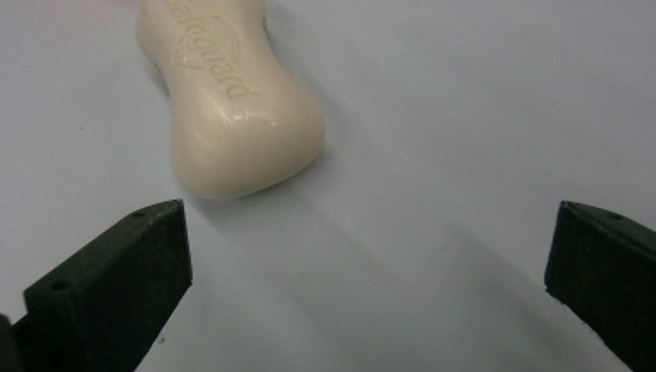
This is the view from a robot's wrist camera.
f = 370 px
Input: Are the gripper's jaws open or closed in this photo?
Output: Open
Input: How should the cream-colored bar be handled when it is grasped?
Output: Gently, around its narrow middle
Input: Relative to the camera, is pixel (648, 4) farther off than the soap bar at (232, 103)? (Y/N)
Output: Y
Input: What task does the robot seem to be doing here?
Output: Probably picking up a bar of soap
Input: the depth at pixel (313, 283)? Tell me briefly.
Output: Estimated at 11.5 cm.
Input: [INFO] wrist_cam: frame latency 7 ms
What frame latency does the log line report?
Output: The log line reports a frame latency of 7 ms.
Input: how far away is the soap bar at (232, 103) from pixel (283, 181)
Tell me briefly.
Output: About 3.3 cm, straight-line.
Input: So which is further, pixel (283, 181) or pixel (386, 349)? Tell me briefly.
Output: Pixel (283, 181).
